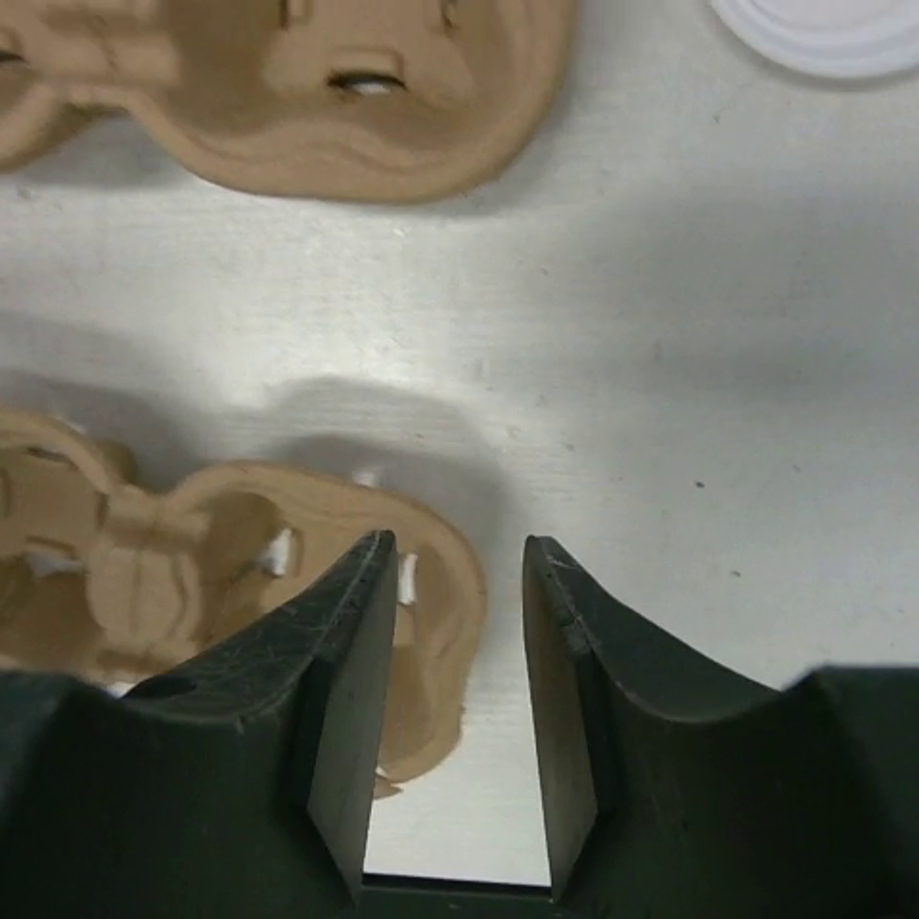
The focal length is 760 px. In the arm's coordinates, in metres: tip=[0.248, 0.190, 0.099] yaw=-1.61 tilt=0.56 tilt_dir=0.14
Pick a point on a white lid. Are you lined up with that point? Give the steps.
White lid: pixel (847, 39)
Going straight down, the gripper lands at: (493, 417)
Gap right in the picture ≈ 0.092 m
Gap up in the picture ≈ 0.109 m
Picture right, in the arm's axes = (cos(yaw), sin(yaw)) = (cos(-1.61), sin(-1.61)) = (-0.039, -0.999)
Picture up, in the arm's axes = (-sin(yaw), cos(yaw)) = (0.999, -0.039)
Move = gap right * picture right + gap up * picture up = 0.092 * (-0.039, -0.999) + 0.109 * (0.999, -0.039) = (0.105, -0.096) m
New position = tip + move = (0.248, 0.190) + (0.105, -0.096) = (0.353, 0.094) m
Length of the move = sqrt(0.105^2 + (-0.096)^2) = 0.142 m
Lined up (within 0.02 m)? 0.142 >= 0.02, so no
